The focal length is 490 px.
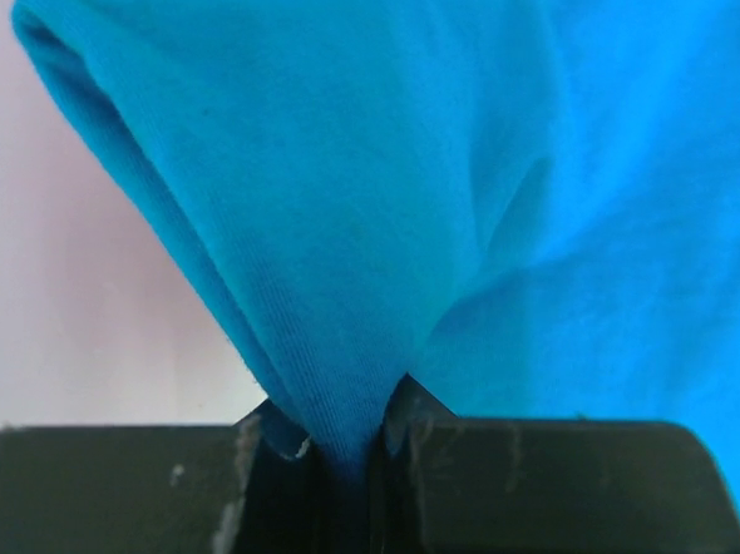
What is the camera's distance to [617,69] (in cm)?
18.2

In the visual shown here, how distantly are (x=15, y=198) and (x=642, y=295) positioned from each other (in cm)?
24.3

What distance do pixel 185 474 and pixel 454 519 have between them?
0.058ft

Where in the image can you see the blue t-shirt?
(378,228)

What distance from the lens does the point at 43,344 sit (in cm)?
18.9

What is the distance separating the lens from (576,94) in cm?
18.5

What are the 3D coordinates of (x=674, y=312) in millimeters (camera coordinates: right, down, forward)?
(123, 14, 198)

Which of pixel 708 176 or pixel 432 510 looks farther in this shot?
pixel 708 176

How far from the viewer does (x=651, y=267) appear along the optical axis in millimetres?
198

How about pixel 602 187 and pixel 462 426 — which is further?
pixel 602 187

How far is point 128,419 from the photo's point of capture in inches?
9.07

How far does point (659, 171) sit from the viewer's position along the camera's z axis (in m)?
0.195

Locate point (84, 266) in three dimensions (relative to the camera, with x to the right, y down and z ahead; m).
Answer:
(-0.120, -0.004, 0.204)

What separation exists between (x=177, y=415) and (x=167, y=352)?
0.119 ft

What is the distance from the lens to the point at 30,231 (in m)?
0.182

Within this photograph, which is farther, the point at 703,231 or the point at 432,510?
the point at 703,231

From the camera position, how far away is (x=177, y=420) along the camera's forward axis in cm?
25.9

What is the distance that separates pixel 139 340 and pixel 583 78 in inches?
8.76
